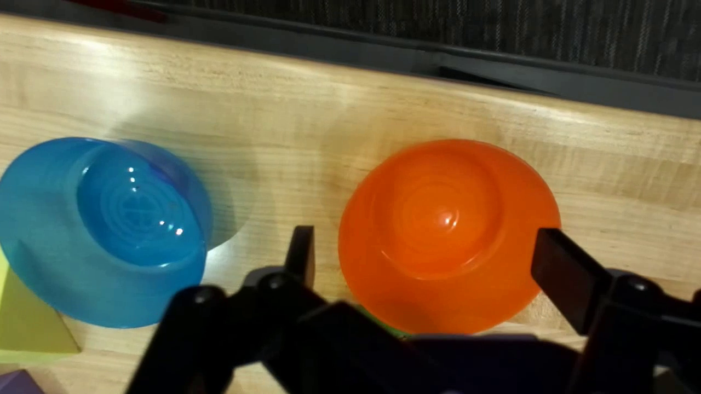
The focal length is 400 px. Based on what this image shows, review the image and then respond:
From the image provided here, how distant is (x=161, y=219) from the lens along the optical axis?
0.267 m

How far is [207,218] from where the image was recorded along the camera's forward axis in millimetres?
239

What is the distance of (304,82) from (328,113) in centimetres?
2.2

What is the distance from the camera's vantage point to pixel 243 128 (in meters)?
0.247

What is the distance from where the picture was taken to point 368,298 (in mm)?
238

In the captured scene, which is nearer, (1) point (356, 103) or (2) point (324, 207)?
(1) point (356, 103)

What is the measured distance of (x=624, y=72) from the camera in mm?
1162

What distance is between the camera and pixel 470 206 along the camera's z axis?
0.849 feet

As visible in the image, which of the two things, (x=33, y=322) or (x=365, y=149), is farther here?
(x=33, y=322)

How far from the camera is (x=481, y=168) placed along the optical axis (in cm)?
24.5

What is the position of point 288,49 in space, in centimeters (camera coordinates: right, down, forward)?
(-17.0, -40.5, 110.2)

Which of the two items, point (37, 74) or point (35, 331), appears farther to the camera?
point (35, 331)

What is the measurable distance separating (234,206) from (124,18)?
1075 mm

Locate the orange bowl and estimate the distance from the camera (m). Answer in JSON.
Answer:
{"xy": [438, 219], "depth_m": 0.263}

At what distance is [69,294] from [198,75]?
158mm

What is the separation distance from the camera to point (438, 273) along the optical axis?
27.5 centimetres

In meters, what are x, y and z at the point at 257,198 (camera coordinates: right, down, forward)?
(-0.061, 0.001, 0.263)

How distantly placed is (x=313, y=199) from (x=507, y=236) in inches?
5.01

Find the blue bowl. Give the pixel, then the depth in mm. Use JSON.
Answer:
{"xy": [137, 208], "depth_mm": 265}
